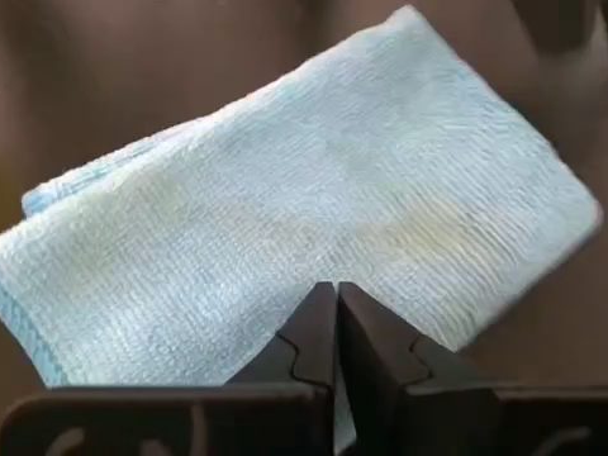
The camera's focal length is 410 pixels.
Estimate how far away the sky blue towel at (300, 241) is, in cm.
12.4
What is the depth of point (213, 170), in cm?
12.6
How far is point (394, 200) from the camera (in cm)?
12.8
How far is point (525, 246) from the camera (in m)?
0.122
